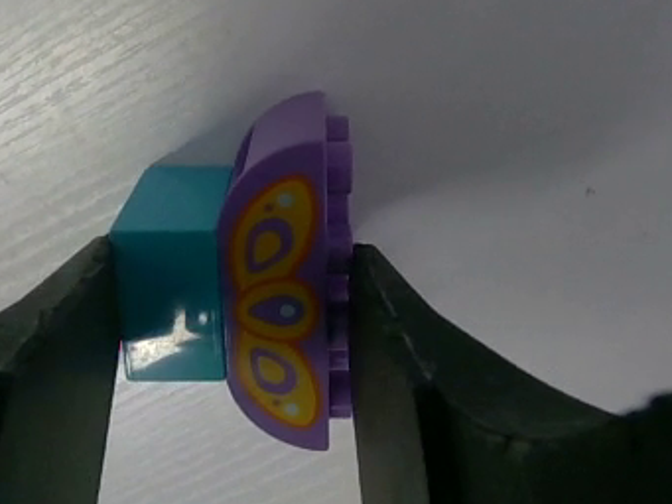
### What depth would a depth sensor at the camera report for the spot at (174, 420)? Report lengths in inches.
Close to 7.1 inches.

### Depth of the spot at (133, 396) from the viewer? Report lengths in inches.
7.0 inches or so.

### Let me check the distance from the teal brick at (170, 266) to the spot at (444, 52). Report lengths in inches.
They're about 2.5 inches apart.

